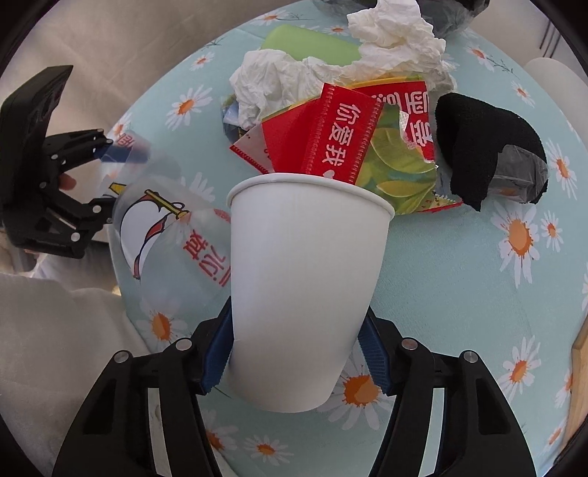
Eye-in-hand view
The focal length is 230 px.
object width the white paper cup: 0.058 m
